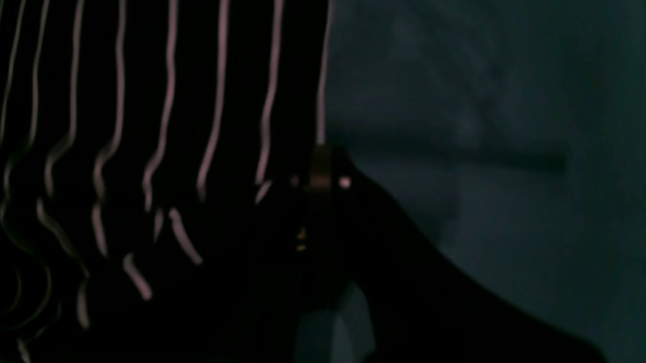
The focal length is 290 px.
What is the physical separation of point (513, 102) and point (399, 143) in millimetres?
48

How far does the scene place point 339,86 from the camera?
0.13 metres

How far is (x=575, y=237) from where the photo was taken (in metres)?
0.11

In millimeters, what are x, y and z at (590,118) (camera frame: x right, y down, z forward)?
(107, -25, 114)

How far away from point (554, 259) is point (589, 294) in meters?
0.02

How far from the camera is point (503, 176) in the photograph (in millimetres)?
118

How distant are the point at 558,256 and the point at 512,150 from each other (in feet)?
0.15

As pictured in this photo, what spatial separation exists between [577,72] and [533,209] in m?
0.06

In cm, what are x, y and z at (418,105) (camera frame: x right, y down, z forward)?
(4.0, -3.2, 12.3)

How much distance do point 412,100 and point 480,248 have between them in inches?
2.66

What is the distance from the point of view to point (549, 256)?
115mm

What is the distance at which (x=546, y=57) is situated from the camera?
11.6cm

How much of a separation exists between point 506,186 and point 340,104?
0.252ft

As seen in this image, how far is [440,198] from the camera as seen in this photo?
0.397 ft

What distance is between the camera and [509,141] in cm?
11.8

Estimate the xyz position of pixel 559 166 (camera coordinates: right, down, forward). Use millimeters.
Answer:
(95, -6, 115)

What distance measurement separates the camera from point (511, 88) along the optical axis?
0.386 ft

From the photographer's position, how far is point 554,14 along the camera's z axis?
116 millimetres
